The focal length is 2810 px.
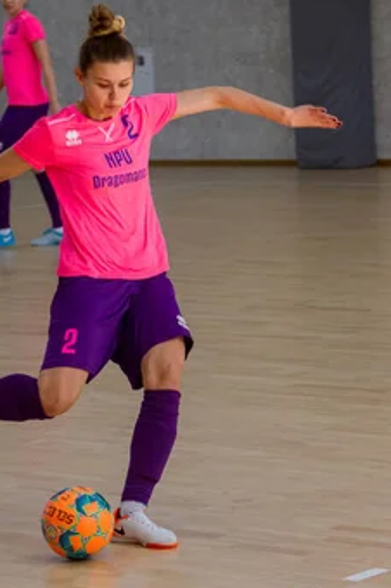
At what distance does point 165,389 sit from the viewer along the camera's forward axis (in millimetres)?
8058

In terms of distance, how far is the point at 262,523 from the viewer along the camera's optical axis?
326 inches

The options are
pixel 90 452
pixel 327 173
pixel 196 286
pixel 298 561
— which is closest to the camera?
pixel 298 561

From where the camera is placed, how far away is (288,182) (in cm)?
2610

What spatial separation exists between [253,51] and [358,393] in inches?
714

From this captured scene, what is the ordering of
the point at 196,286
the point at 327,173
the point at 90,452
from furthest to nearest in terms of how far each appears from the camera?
the point at 327,173
the point at 196,286
the point at 90,452

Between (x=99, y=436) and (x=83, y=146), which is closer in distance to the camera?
(x=83, y=146)

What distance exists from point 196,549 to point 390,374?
3871 mm

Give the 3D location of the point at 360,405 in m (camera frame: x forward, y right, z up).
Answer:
(10.80, 0.63, -0.43)

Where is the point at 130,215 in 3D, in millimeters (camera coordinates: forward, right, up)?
(8063, -186, 226)

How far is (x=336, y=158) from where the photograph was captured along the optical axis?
27627 millimetres

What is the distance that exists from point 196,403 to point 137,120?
316cm

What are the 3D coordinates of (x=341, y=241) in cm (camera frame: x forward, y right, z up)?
(1876, 97, 35)

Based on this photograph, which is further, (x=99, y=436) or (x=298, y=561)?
(x=99, y=436)

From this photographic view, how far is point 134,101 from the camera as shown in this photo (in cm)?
820

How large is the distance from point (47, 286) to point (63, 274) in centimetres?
863

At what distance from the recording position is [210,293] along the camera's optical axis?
15730mm

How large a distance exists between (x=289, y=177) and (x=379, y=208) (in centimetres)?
527

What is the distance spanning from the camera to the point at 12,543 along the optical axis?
26.9ft

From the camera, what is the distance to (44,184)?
19.8m

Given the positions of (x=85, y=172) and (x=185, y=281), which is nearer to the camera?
(x=85, y=172)

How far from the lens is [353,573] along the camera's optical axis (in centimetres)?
739

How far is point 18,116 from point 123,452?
10.0m
